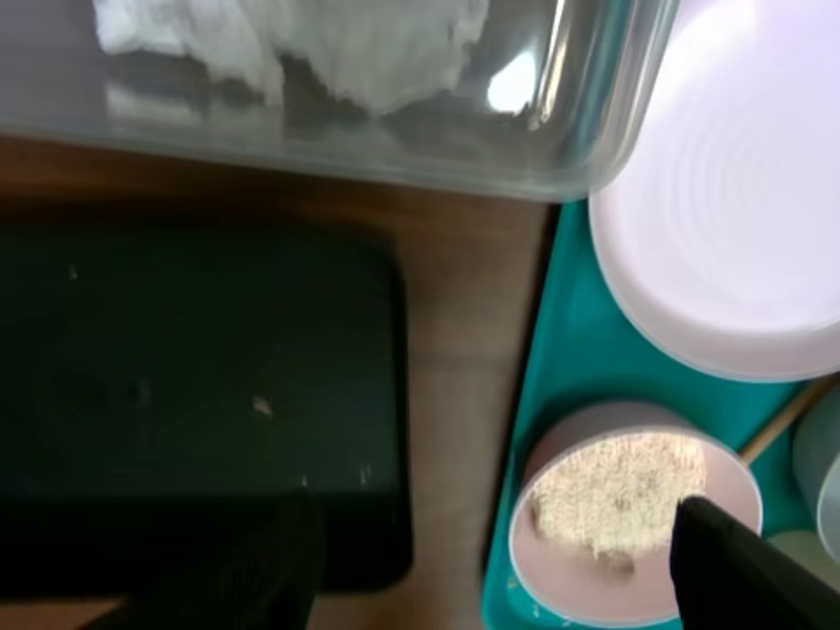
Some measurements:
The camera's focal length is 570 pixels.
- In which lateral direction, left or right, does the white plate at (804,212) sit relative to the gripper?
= right
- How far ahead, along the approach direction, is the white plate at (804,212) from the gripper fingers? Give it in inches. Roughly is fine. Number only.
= 7
